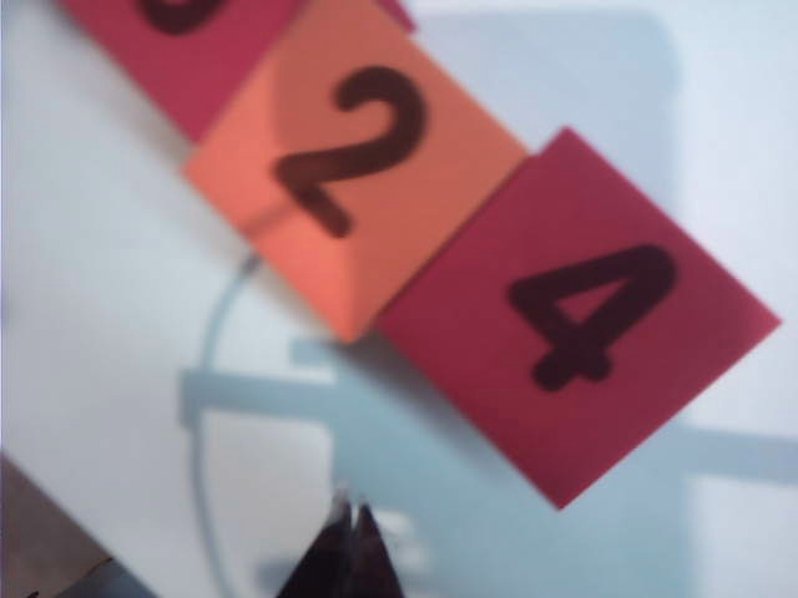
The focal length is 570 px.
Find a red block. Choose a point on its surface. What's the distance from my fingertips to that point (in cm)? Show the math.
Where the fingertips would meet: at (353, 517), depth ≈ 9.6 cm
Red block: at (571, 318), depth ≈ 10.1 cm
Forward = object depth − fingertip depth = 10.1 − 9.6 = 0.5 cm
Right of the fingertips ≈ 3.8 cm
Down from the fingertips ≈ -3.3 cm
Distance = √(forward² + right² + down²) = √(0.5² + 3.8² + (-3.3)²) = 5.1 cm
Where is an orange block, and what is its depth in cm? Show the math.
Position in the image: (350, 156)
Edges: (252, 73), (439, 247)
Span in the image = √((439 − 252)² + (247 − 73)²) = 255 px
Actual span ≈ 5.0 cm
Depth = focal length × actual span / span in the image = 570 × 5.0 / 255 = 11.2 cm
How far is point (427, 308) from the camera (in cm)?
10.7
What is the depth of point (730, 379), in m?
0.142
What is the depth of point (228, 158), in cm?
11.4
